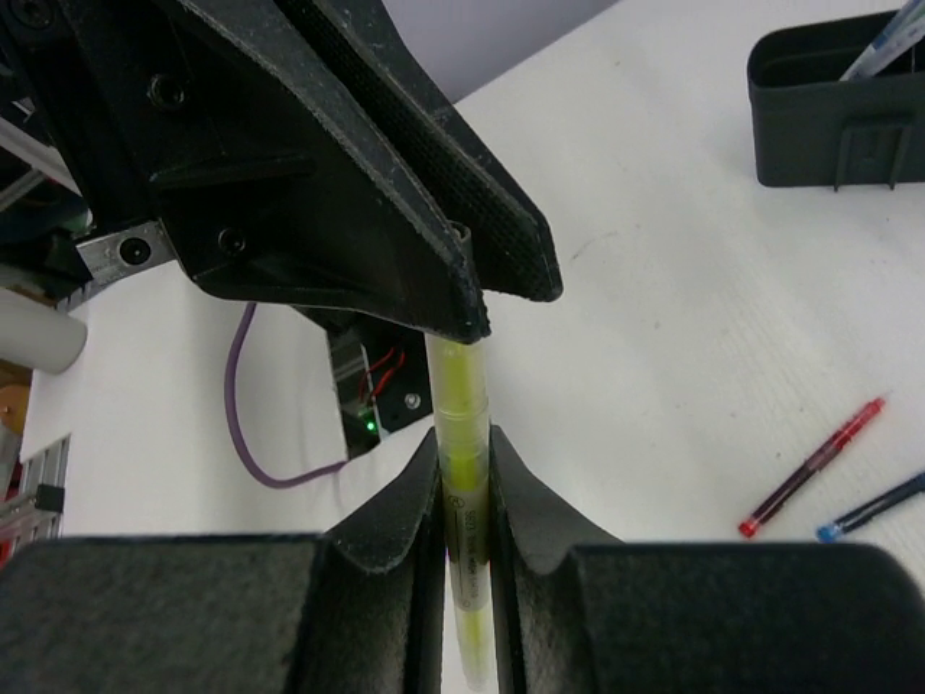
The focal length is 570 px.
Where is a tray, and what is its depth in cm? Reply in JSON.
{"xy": [824, 138], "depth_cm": 36.8}
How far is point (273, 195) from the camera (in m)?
0.107
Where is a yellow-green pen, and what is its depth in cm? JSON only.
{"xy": [463, 435], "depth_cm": 10.3}
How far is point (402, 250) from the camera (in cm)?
8.6
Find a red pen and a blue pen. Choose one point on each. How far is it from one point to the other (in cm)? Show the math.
Red pen: at (810, 466), depth ≈ 34.0 cm
Blue pen: at (875, 509), depth ≈ 31.8 cm
Offset across the image ≈ 3.2 cm
Depth offset = 34.0 - 31.8 = 2.2 cm
Total distance = √(offset across the image² + depth offset²) = √(3.2² + 2.2²) = 3.9 cm
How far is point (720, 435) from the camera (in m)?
0.375
